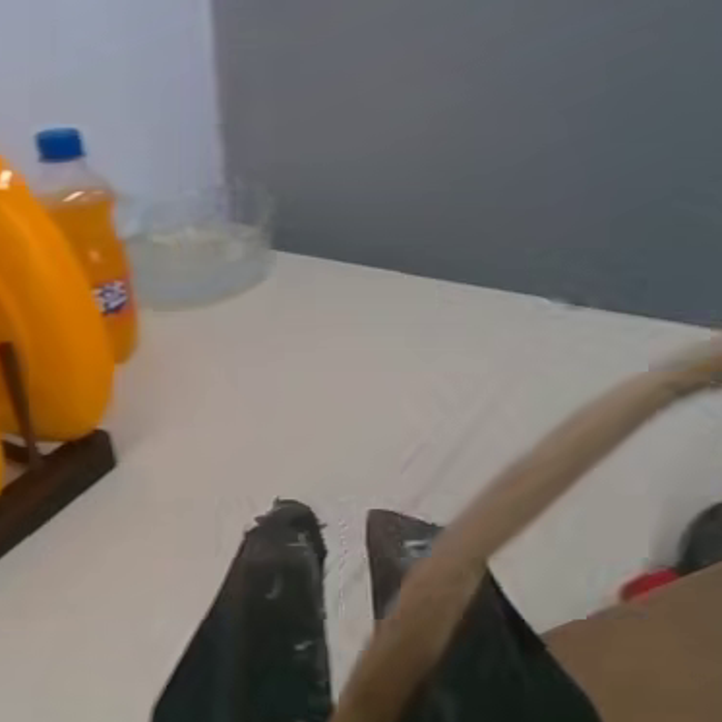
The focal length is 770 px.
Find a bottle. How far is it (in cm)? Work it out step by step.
Pixel: (76, 194)
Edge pixels: (47, 130), (137, 326)
Apparent size = √((137 - 47)² + (326 - 130)²) = 216 px
Real size ≈ 15.1 cm
Depth = focal length · real size / apparent size = 770 · 15.1 / 216 = 53.8 cm
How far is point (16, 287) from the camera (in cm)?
35.6
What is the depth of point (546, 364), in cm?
53.6
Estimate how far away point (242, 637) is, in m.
0.067
